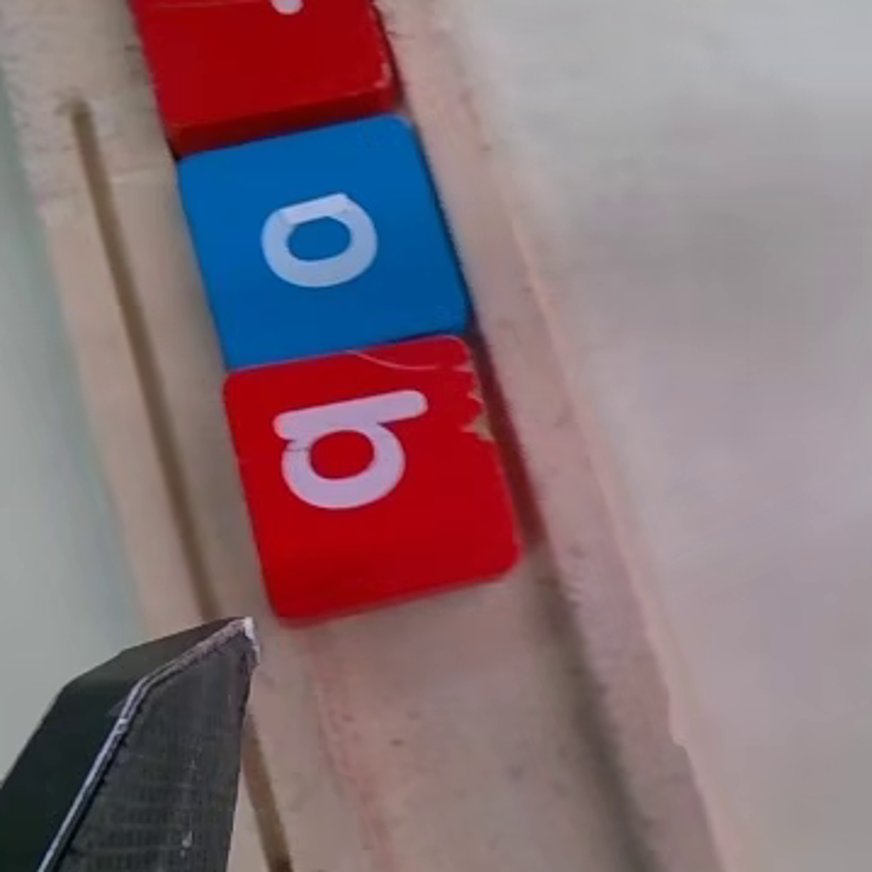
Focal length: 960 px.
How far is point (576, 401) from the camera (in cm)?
12.7
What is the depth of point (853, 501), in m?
0.127
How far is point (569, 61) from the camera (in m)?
0.138
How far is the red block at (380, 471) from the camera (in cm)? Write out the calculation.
Actual size ≈ 3.0 cm
Opposite edges: (249, 502), (493, 446)
Size in pixels = √((493 − 249)² + (502 − 446)²) = 250 px
Depth = focal length × actual size ÷ size in pixels = 960 × 3.0 ÷ 250 = 11.5 cm
